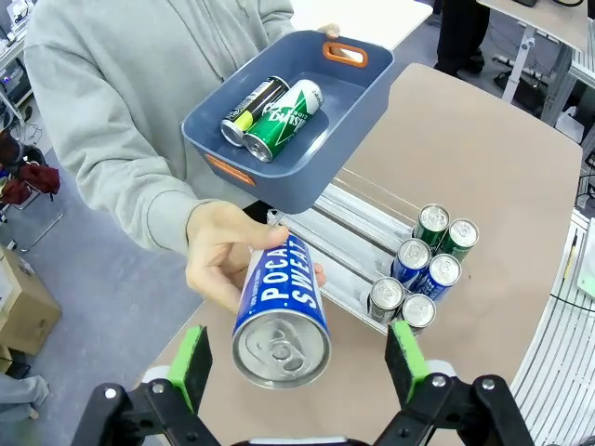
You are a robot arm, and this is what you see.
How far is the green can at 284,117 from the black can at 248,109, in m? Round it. 0.06 m
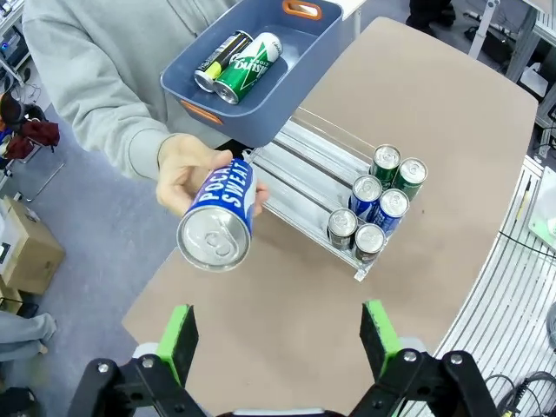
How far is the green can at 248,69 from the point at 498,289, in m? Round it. 0.79 m
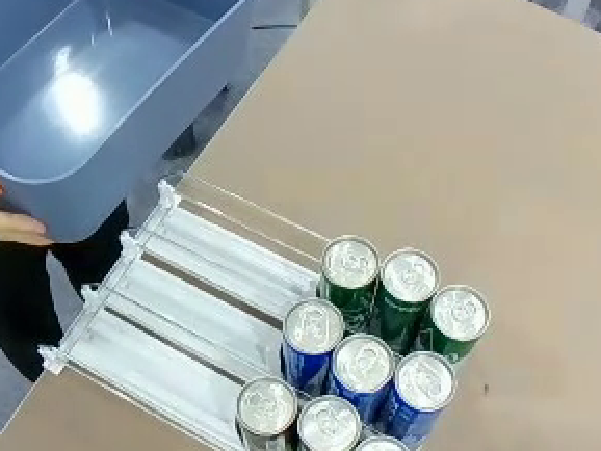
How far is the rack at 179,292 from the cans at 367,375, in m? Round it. 0.26 m
